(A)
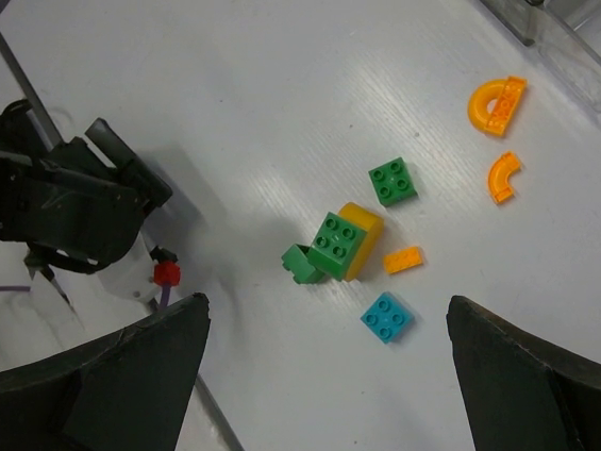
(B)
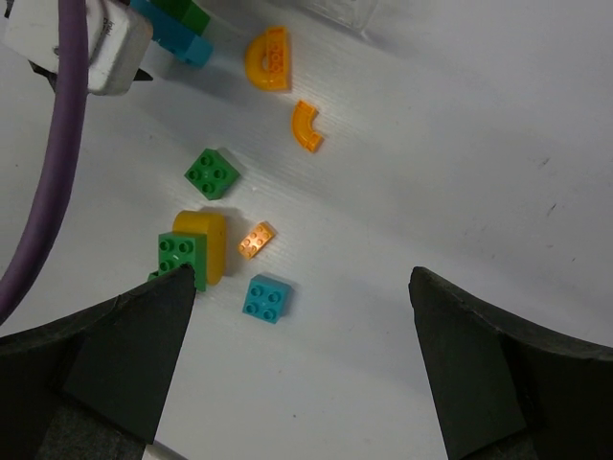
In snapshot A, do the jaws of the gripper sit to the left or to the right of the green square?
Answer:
left
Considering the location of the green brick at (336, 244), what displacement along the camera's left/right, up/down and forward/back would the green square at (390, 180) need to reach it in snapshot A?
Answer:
left 4.6 centimetres, down 5.5 centimetres, back 2.7 centimetres
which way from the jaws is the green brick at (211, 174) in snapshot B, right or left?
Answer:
left
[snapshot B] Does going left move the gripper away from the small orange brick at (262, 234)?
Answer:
no
